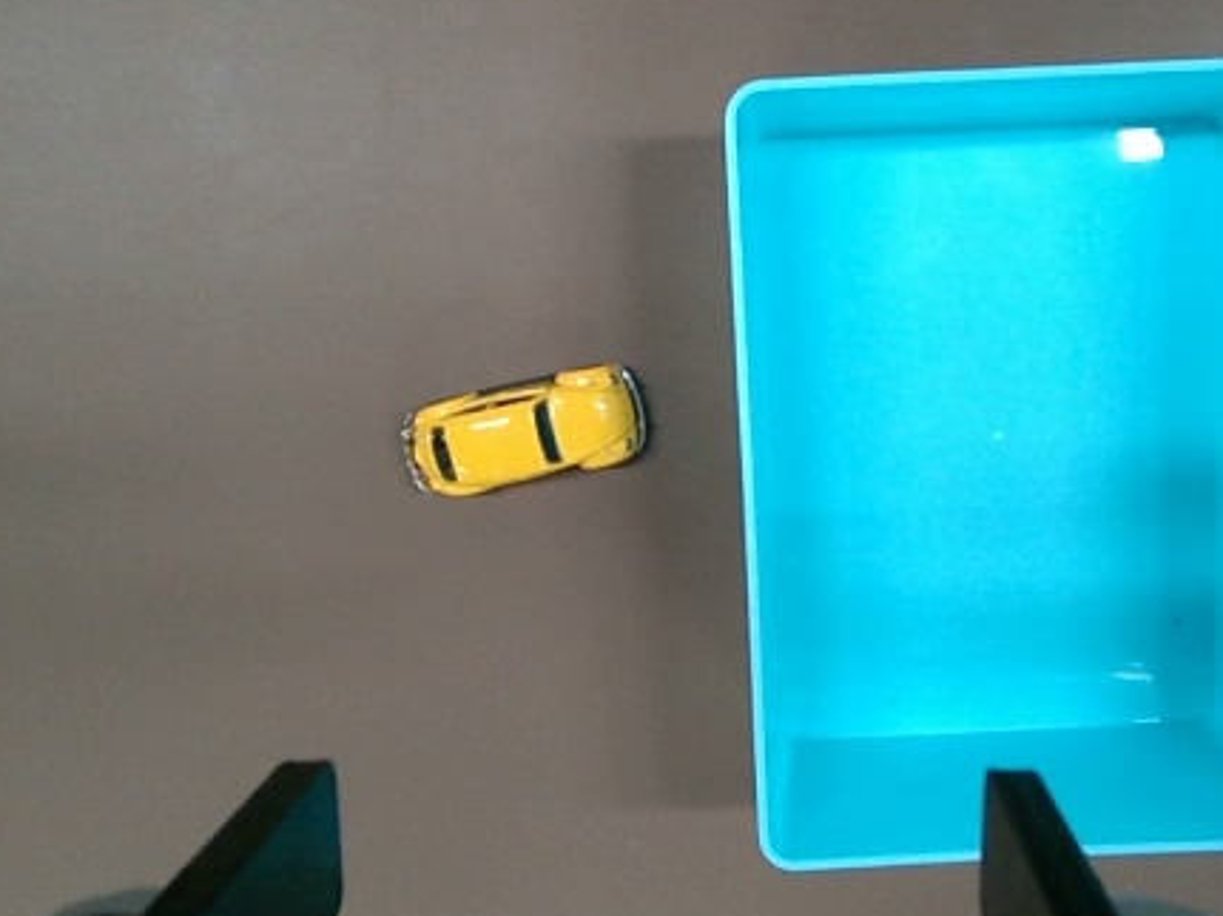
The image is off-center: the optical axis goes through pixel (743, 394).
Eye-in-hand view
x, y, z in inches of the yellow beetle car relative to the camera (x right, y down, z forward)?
(-4.2, 0.7, 19.6)

